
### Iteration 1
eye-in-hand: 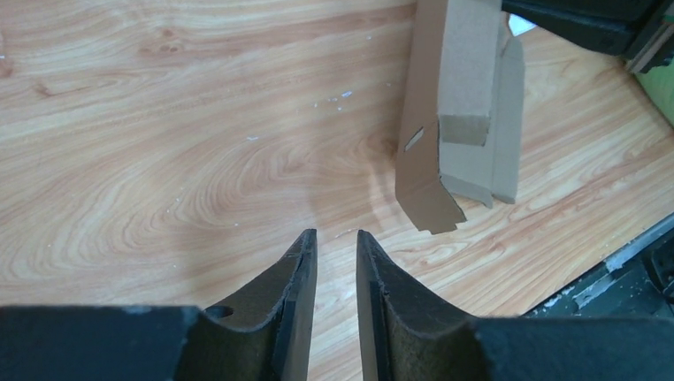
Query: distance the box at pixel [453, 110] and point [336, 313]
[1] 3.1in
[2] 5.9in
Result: [2]
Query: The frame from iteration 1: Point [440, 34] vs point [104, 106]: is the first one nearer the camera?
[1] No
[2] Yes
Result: [2]

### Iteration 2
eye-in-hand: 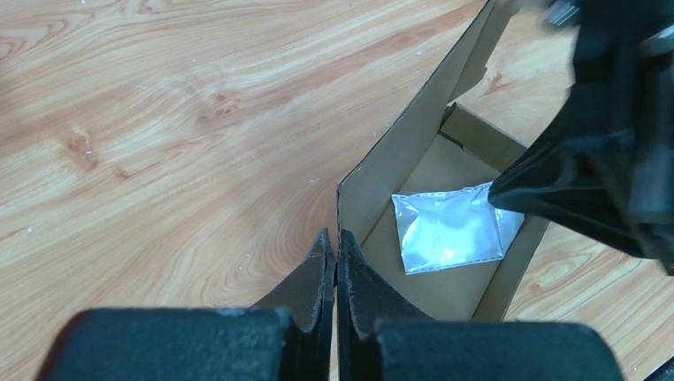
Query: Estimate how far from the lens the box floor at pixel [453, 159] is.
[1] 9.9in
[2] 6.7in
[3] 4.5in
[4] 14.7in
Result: [1]
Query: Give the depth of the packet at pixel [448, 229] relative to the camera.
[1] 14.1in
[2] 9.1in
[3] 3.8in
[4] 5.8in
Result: [2]

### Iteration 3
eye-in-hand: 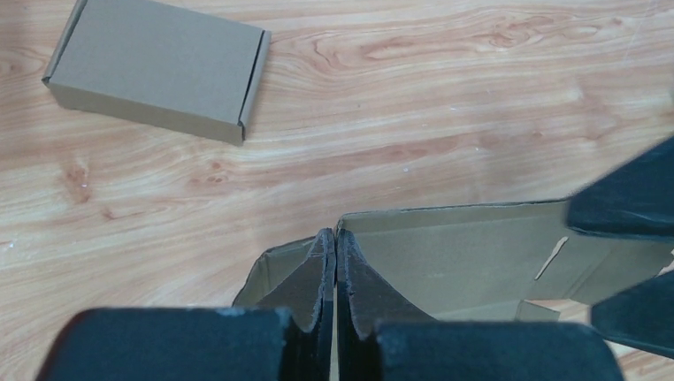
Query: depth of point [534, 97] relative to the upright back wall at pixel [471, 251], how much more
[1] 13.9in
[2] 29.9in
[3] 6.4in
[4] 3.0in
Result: [3]
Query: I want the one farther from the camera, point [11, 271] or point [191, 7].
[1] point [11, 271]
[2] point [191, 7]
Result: [2]
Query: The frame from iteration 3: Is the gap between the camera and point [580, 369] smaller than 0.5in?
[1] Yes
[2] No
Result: [2]
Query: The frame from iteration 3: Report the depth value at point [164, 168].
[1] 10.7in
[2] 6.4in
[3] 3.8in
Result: [1]

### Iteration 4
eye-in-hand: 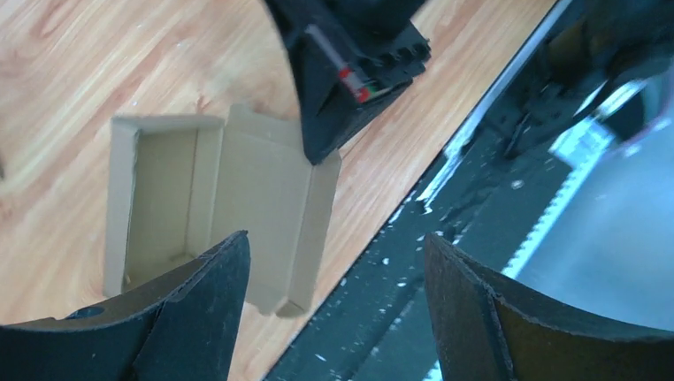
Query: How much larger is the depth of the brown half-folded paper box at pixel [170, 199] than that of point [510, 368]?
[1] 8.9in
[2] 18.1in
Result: [1]
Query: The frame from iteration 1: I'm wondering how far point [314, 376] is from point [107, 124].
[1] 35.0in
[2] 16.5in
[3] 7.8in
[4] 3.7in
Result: [3]
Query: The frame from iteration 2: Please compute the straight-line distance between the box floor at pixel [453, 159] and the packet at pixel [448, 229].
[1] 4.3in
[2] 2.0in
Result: [2]
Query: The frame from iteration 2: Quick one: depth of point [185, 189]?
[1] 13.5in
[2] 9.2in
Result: [2]
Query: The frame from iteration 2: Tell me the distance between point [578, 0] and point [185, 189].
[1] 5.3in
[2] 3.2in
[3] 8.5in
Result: [3]
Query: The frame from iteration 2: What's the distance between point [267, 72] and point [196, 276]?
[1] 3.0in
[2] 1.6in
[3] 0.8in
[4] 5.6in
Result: [4]
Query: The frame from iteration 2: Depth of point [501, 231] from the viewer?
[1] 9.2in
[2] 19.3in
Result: [1]
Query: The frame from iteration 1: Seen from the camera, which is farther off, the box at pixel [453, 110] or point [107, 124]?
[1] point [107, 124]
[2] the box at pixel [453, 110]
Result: [1]
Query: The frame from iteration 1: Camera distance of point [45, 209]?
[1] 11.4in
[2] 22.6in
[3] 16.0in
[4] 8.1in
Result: [4]
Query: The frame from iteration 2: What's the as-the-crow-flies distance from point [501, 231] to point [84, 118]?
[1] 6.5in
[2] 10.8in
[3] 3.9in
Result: [2]
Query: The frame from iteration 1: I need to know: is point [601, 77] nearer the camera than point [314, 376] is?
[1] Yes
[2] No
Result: [2]
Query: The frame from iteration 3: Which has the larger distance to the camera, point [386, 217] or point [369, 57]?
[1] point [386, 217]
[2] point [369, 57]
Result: [2]
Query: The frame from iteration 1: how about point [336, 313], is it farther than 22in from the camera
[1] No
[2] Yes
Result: [1]
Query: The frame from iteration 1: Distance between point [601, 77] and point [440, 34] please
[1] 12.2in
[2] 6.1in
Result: [1]
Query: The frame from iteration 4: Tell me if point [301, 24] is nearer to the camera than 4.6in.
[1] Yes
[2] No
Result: [2]
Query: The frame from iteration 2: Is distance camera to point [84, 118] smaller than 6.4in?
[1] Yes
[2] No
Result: [2]
